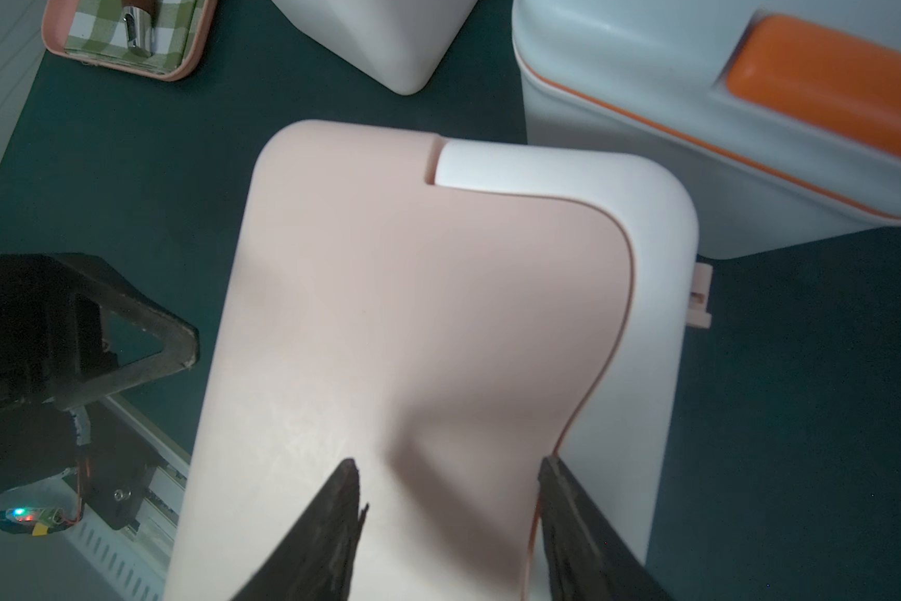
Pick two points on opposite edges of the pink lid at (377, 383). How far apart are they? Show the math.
Physical span ~ 12.8 cm
Endpoints: (215, 347), (566, 425)
Apparent span = sqrt((566 - 215)**2 + (425 - 347)**2) = 360 px
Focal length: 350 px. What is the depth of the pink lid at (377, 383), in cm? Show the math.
Distance = focal length * physical span / apparent span = 350 * 12.8 / 360 = 12.4 cm
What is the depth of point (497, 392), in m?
0.106
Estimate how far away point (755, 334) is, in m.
0.215
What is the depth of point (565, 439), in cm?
10.0
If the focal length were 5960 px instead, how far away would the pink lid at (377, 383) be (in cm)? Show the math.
Distance = focal length * physical span / apparent span = 5960 * 12.8 / 360 = 211.9 cm
